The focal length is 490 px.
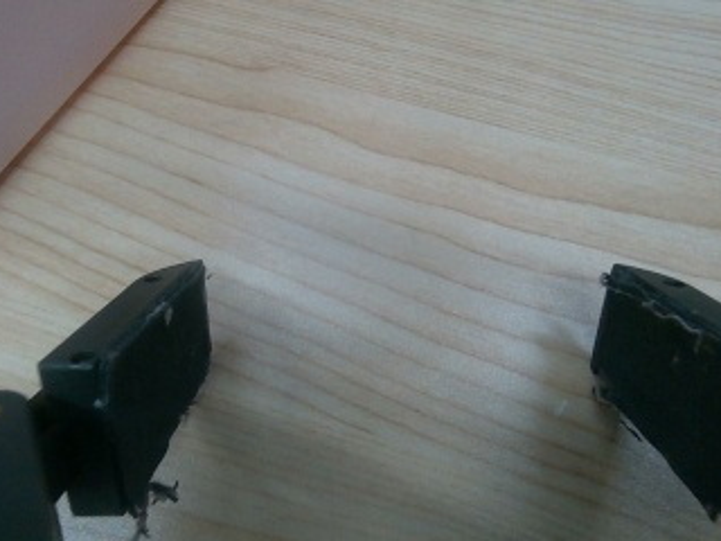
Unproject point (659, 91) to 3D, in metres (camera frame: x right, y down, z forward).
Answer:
(0.096, -0.057, 0.157)

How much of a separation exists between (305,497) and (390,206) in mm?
83

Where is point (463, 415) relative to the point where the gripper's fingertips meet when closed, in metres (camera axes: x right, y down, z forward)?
(0.019, 0.031, 0.014)

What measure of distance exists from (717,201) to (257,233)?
5.31 inches

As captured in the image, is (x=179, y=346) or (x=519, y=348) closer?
(x=179, y=346)

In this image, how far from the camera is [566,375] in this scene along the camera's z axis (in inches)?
5.10

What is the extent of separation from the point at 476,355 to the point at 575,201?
55mm

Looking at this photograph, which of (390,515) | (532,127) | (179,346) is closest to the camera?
(179,346)

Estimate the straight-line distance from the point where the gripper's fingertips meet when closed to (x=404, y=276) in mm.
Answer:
28

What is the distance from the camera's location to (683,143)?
150mm

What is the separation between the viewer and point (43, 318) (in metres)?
0.142

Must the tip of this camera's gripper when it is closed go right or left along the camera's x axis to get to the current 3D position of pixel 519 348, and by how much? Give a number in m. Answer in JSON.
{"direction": "right", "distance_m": 0.035}

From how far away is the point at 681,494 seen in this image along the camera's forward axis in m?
0.121

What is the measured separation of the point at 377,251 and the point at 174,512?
3.46 inches

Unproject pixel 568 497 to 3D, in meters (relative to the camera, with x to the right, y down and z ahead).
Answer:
(0.051, 0.056, 0.121)

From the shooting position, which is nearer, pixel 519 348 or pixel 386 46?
pixel 519 348

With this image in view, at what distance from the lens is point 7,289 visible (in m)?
0.145

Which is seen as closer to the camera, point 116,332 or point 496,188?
point 116,332

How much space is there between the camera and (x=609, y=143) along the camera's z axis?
0.496ft

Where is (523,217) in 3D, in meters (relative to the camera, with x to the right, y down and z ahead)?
(0.048, -0.015, 0.144)

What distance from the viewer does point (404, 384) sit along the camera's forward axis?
0.130m

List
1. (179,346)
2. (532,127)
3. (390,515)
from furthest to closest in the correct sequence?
(532,127), (390,515), (179,346)

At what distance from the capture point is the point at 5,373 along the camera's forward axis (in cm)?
13.8

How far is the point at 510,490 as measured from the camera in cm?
12.1

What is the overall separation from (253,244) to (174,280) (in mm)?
57

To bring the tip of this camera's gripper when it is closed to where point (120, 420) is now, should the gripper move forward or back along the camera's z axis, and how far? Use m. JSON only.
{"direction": "back", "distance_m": 0.044}

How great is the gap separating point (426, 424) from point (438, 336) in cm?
2.3
